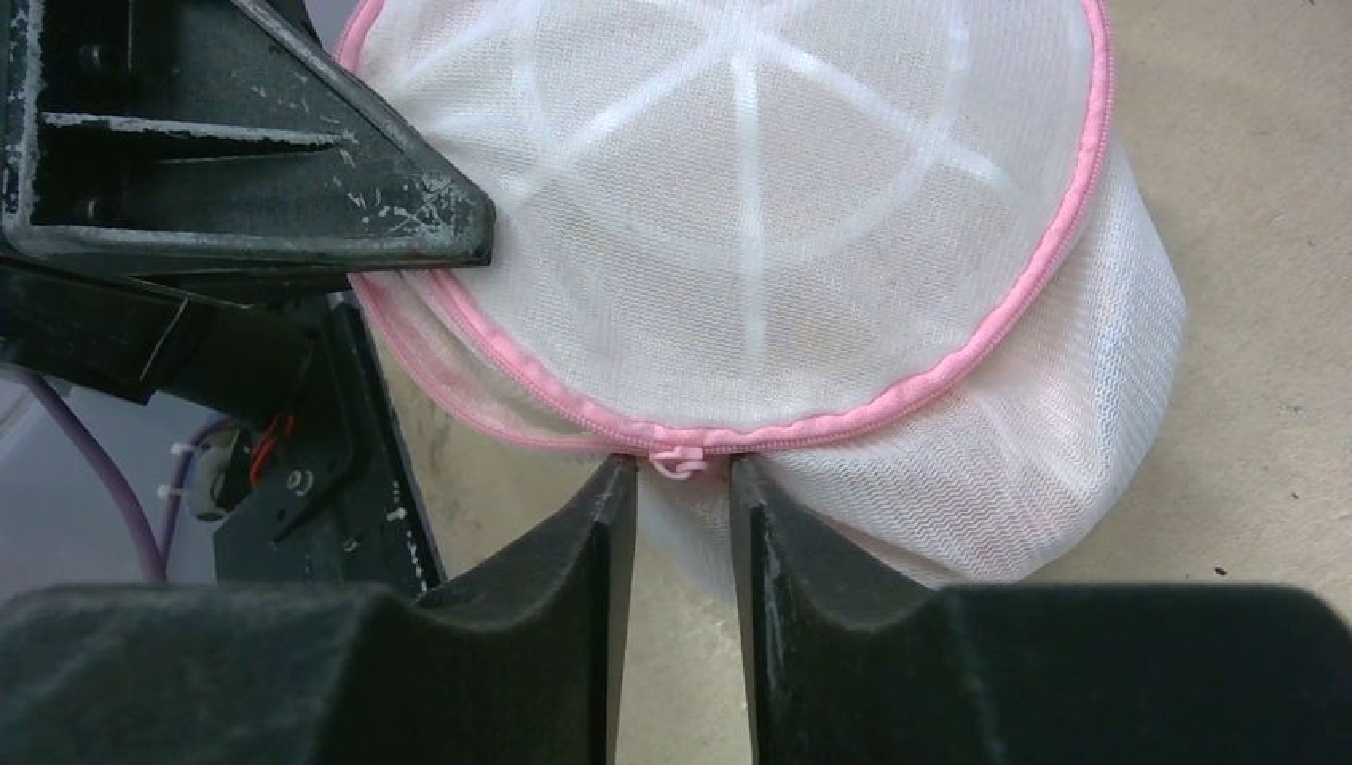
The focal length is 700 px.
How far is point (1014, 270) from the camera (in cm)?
13.7
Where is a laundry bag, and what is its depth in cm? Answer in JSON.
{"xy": [828, 278], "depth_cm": 13.5}
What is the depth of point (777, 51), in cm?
13.2
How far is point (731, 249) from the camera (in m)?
0.134
